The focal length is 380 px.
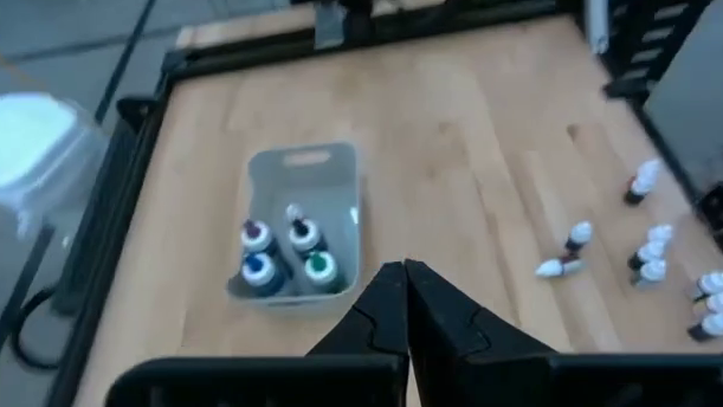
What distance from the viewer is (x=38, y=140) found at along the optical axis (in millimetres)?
1091

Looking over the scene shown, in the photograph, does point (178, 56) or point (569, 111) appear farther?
point (178, 56)

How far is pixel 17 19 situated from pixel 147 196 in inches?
137.42

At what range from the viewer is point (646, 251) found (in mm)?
391

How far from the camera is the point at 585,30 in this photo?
654mm

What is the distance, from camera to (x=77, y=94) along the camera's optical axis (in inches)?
87.64

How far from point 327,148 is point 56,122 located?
3.561 ft

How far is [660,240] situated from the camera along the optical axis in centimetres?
39.2

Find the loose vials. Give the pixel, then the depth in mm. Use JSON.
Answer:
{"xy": [645, 256], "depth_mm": 392}

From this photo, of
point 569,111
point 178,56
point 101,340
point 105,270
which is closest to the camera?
point 101,340

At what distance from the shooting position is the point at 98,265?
50.5 cm

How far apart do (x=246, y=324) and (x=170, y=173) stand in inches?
11.78

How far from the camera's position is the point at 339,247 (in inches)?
19.16

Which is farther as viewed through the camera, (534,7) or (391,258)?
(534,7)

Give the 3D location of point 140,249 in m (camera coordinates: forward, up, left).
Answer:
(0.532, -0.063, 0.308)

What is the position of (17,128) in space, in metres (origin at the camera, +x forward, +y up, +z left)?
(1.129, 0.222, 1.017)

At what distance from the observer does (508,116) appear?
1.869ft

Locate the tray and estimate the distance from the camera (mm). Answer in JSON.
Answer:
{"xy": [335, 165], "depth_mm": 504}

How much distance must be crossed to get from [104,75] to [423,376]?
2.829 metres
